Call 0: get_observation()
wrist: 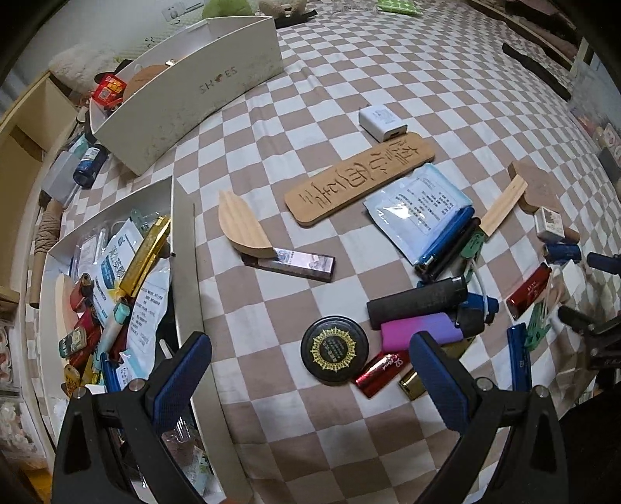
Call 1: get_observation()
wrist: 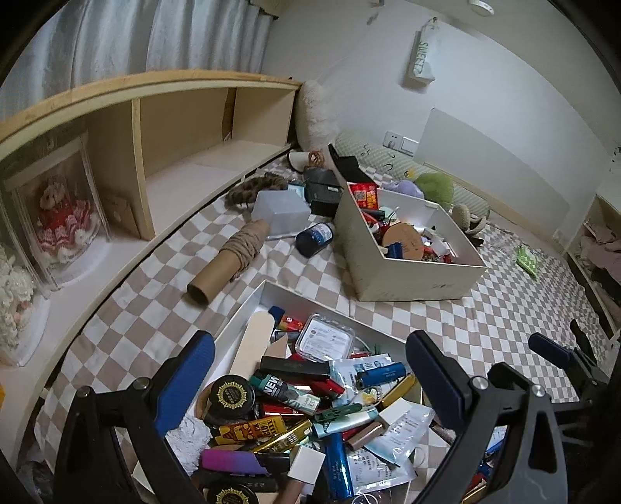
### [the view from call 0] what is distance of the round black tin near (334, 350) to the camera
158 mm.

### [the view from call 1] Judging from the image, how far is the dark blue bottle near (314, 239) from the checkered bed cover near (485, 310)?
477 mm.

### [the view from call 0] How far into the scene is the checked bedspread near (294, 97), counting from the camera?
273 mm.

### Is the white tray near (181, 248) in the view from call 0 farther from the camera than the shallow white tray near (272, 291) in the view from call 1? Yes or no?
No.

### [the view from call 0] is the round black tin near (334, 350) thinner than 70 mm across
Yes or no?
Yes.

